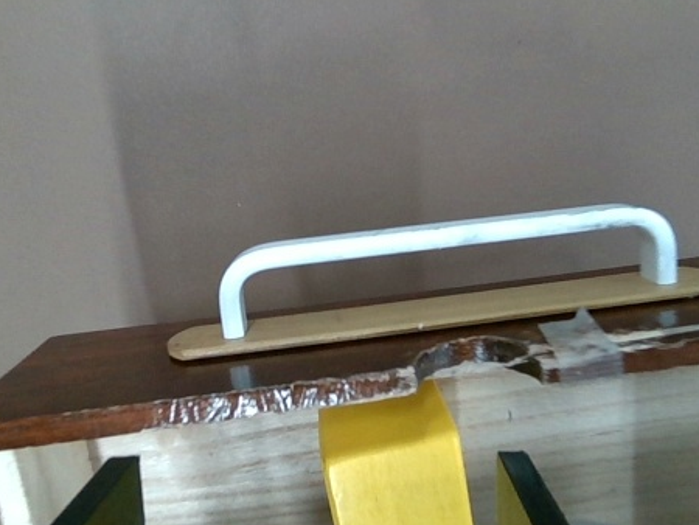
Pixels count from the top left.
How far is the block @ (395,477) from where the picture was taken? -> 20.0 centimetres.
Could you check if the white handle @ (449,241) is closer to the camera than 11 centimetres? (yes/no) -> No.
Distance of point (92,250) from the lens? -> 34.8 centimetres.
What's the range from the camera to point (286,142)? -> 34.0 centimetres.
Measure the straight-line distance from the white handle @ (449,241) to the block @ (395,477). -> 8.1 centimetres.
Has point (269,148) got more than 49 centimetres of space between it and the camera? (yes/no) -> No.
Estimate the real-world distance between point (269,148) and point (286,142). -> 1.0 centimetres.
